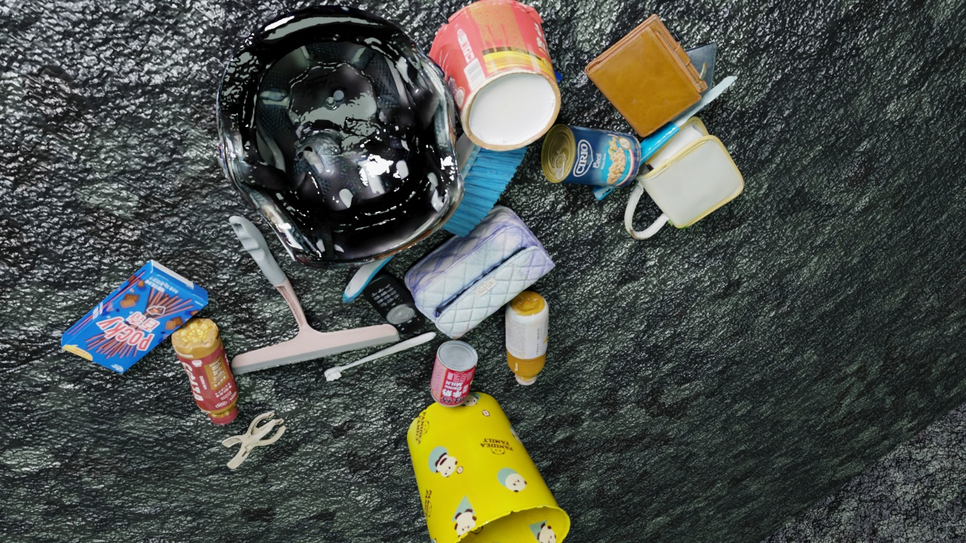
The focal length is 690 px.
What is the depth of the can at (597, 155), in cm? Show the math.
Edges: (541, 149), (640, 164)
Real size across the line of sight: about 13.2 cm
Apparent size = sqrt((640 - 541)^2 + (164 - 149)^2) = 100 px
Depth = focal length * real size / apparent size = 690 * 13.2 / 100 = 91.1 cm
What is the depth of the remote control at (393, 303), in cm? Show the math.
Edges: (374, 277), (420, 328)
Real size across the line of sight: about 9.9 cm
Apparent size = sqrt((420 - 374)^2 + (328 - 277)^2) = 69 px
Depth = focal length * real size / apparent size = 690 * 9.9 / 69 = 99.0 cm
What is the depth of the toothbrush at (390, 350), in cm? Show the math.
Edges: (325, 377), (435, 333)
Real size across the line of sight: about 18.4 cm
Apparent size = sqrt((435 - 325)^2 + (377 - 333)^2) = 118 px
Depth = focal length * real size / apparent size = 690 * 18.4 / 118 = 107.6 cm
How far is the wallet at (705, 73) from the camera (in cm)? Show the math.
Edges: (707, 44), (681, 124)
Real size across the line of sight: about 11.3 cm
Apparent size = sqrt((707 - 681)^2 + (124 - 44)^2) = 84 px
Depth = focal length * real size / apparent size = 690 * 11.3 / 84 = 92.8 cm
